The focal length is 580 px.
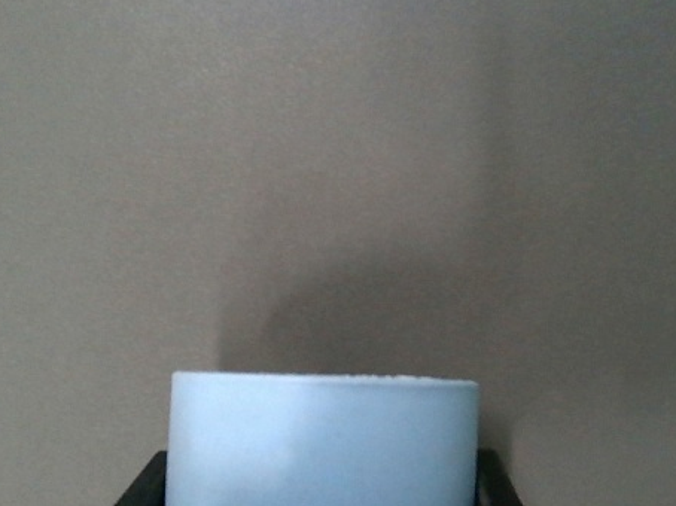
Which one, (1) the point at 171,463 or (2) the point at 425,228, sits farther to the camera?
(2) the point at 425,228

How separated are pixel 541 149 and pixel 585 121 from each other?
16 mm

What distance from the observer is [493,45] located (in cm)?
18.4

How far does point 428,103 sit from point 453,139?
0.046 ft

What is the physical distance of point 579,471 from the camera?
0.565ft

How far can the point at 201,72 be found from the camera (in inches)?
7.58

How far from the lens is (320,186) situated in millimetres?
186

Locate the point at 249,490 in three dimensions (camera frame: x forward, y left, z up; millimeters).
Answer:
(106, 17, -44)

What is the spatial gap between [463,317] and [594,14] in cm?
10.4

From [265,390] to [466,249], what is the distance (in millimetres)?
94

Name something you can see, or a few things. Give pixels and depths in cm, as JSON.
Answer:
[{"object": "cup", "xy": [319, 497], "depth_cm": 10.4}]

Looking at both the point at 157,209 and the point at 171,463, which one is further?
the point at 157,209

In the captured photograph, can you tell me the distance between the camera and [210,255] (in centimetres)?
18.9

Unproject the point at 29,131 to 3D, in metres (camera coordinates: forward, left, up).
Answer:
(0.198, 0.104, 0.041)

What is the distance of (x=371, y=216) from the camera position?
184mm

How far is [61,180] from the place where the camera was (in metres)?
0.195

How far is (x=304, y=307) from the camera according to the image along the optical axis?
0.605 ft

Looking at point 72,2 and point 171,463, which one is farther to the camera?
point 72,2
